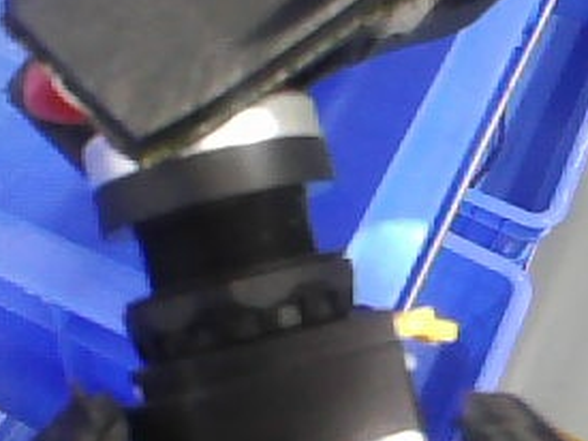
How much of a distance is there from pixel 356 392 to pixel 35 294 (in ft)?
0.425

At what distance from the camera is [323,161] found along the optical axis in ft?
0.404

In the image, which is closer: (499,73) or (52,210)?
(499,73)

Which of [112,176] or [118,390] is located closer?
[112,176]

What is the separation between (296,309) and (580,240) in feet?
3.785

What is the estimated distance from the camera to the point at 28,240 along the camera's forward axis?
23.1 cm

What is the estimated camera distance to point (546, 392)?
3.641 ft

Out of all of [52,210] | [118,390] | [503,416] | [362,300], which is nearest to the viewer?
[503,416]

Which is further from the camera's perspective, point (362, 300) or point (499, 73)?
point (499, 73)

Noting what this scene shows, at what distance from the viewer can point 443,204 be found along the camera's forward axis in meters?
0.256

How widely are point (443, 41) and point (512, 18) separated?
0.021 m

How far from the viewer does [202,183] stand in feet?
0.378

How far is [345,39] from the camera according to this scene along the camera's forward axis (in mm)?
120

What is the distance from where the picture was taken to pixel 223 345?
0.115 m

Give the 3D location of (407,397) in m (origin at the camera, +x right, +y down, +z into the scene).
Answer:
(0.012, 0.019, 0.112)

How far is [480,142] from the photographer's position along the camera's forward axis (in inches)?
10.70

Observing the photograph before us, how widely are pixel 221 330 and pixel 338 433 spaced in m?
0.017

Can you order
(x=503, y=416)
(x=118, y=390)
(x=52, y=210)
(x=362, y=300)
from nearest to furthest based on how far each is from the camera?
1. (x=503, y=416)
2. (x=362, y=300)
3. (x=118, y=390)
4. (x=52, y=210)

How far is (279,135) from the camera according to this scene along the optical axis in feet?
0.383

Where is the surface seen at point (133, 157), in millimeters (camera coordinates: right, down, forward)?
(-17, -7, 113)

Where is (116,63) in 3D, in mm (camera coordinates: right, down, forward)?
(-18, -16, 104)

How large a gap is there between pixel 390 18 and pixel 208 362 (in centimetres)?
5.0

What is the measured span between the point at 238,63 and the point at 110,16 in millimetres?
14
